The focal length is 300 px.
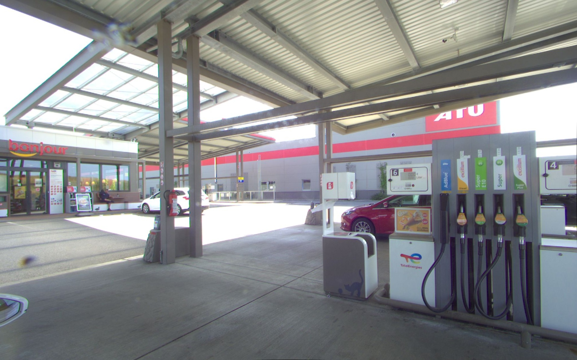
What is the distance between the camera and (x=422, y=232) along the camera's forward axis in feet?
12.1

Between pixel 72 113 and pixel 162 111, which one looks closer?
pixel 162 111

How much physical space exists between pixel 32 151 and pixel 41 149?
1854 millimetres

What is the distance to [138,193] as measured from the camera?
20134 millimetres

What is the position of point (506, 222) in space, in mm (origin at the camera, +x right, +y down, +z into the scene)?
(2165, 354, 2937)

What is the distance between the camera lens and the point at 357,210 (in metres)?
8.50

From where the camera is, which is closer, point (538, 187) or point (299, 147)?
point (538, 187)

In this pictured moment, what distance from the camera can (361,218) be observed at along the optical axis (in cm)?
866

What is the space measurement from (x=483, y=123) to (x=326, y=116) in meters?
26.7

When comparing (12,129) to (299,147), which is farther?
(299,147)

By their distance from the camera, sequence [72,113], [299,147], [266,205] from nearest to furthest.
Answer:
[72,113]
[266,205]
[299,147]

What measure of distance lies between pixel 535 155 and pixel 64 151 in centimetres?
1868

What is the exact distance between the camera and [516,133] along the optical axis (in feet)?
9.80

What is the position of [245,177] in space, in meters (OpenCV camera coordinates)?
(-5.90, -1.11, 40.14)

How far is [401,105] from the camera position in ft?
13.3

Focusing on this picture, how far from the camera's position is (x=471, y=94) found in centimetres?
361

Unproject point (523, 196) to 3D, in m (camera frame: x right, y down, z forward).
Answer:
(2.37, 0.11, 2.98)

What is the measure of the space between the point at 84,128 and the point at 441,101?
66.0ft

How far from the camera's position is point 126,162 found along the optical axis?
19609 mm

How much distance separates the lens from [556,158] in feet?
9.22

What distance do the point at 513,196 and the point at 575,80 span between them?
1.39 meters

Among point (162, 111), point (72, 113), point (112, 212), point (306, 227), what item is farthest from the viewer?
point (112, 212)

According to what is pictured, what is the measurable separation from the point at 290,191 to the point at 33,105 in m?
26.2
